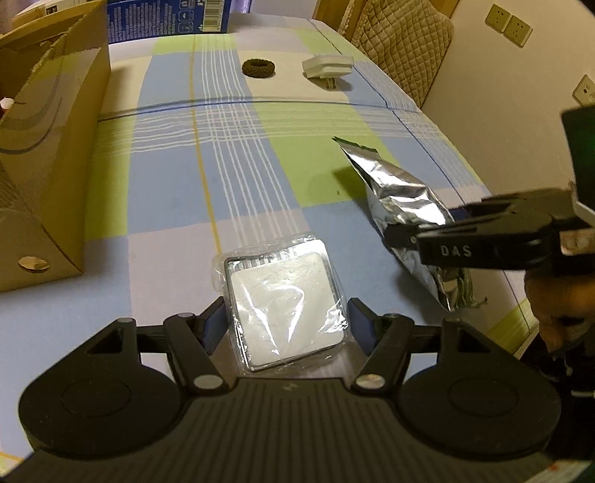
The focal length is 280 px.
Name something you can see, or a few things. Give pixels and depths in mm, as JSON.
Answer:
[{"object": "checked tablecloth", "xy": [238, 178], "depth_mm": 244}, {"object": "silver foil pouch", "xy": [394, 189], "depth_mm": 214}]

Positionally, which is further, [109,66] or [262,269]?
[109,66]

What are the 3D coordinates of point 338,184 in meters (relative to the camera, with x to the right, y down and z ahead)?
(0.047, -0.050, 0.267)

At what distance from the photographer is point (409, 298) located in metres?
0.214

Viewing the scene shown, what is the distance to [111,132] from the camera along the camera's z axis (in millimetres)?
244

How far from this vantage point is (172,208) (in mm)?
212

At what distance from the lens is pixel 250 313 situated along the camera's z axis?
13.9 cm

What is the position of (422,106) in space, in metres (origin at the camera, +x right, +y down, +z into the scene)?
(0.521, -0.507, 0.918)

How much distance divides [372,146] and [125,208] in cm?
27.8

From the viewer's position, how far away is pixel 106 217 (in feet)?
0.632

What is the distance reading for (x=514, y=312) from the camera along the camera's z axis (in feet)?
0.757

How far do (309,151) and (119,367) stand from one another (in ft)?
0.884

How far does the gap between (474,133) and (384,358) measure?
975mm

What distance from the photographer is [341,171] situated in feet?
0.917

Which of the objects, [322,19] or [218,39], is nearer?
[218,39]

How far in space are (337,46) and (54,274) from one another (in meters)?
0.635

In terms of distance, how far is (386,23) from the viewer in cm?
59.8

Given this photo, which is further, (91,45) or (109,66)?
(109,66)
